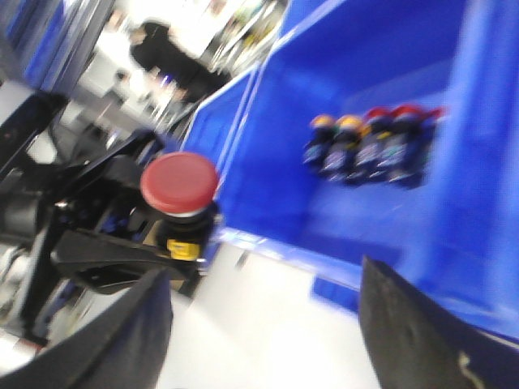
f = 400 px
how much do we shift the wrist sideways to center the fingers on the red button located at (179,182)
4.2 centimetres to the left
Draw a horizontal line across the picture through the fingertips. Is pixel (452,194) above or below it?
Above
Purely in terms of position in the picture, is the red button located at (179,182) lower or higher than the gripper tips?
Higher
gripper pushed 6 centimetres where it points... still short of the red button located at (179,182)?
Yes
